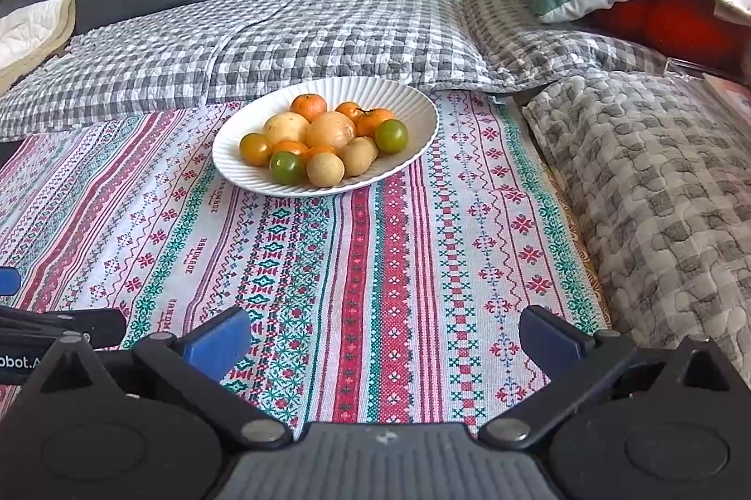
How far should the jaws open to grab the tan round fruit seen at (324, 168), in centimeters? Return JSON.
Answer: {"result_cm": 2.8}
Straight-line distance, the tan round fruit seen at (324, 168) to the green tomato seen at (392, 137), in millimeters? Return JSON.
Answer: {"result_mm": 72}
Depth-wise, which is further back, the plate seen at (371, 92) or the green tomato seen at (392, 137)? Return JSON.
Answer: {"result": "plate"}
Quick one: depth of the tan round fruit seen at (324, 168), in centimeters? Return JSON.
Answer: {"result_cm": 30.3}
